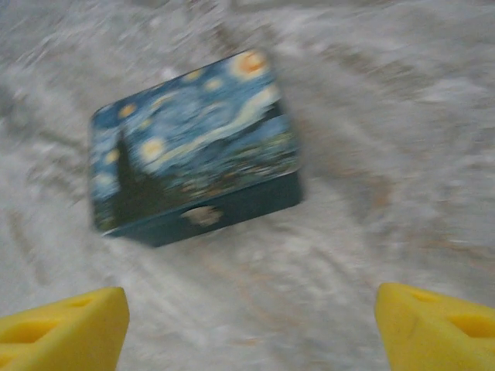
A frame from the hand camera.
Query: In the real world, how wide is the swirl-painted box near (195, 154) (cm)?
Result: About 17.4 cm
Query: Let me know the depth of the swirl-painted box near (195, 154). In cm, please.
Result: About 23.9 cm
